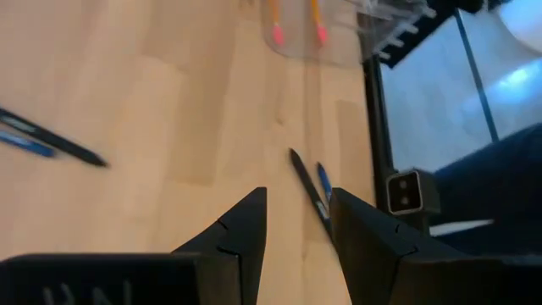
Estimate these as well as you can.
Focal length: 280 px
Could you estimate how far point <53, 70> is from the camera, in cm? Digits only.
=> 25.1
What's the camera depth reading for point <218, 27>, in cm? Digits only.
=> 33.4
Say the depth of point <367, 156>. In cm, please. Digits only.
=> 34.0
I'm checking: point <65, 139> further than 10 centimetres from the camera? True or false?
=> true
Check: point <407, 41> nearer than 50 centimetres to camera? True or false?
=> false
Depth of point <283, 200> from the viewer, in cm? Digits only.
=> 28.1
what's the real distance point <22, 135> to point <65, 139>
In cm, please. Digits only.
=> 3.1
